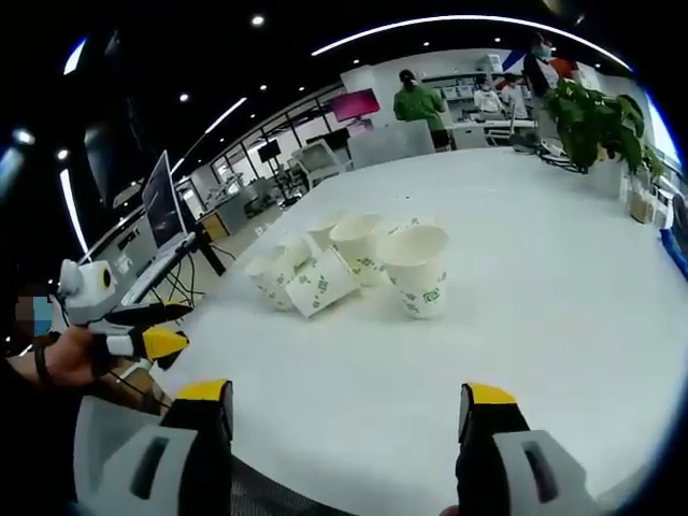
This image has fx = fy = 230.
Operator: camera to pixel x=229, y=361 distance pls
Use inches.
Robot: Around 11.4 inches.
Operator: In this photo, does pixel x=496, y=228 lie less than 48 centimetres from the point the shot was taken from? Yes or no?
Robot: Yes.
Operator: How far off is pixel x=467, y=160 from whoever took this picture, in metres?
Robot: Around 0.674 metres.
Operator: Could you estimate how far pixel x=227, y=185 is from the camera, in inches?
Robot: Around 162.4 inches.
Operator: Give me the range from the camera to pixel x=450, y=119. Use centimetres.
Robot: Around 213.0 centimetres.
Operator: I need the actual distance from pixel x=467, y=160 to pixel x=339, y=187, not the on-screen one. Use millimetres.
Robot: Around 531 millimetres.
